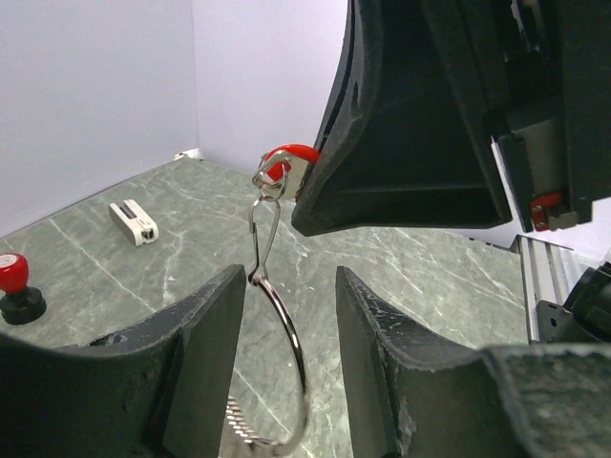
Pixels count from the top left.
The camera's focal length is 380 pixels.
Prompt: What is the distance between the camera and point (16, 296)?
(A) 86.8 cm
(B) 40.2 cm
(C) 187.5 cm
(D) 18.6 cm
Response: (B) 40.2 cm

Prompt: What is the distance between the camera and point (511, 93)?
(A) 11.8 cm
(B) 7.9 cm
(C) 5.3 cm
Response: (B) 7.9 cm

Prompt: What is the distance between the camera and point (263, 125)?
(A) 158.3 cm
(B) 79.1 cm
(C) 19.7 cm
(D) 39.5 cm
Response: (B) 79.1 cm

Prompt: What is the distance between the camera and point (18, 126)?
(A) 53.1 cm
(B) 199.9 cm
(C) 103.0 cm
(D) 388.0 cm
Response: (A) 53.1 cm

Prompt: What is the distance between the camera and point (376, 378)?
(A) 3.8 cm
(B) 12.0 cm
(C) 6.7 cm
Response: (C) 6.7 cm

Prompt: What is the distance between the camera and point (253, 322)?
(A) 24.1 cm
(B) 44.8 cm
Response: (B) 44.8 cm

